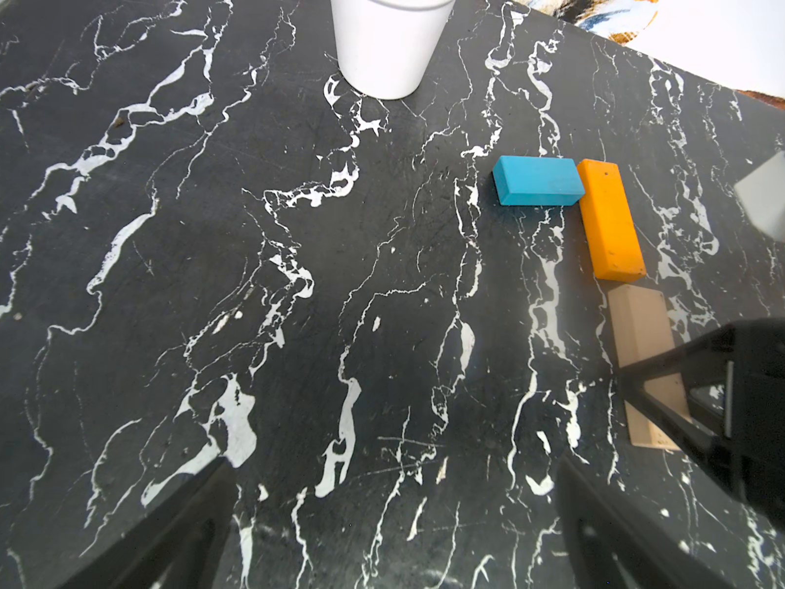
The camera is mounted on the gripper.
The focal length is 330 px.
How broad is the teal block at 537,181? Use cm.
3.3 centimeters.
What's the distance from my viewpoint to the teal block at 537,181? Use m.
0.230 meters.
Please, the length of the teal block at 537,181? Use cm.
6.4 centimeters.
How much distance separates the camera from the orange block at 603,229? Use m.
0.227 meters.
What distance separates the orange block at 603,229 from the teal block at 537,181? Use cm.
5.4 centimeters.
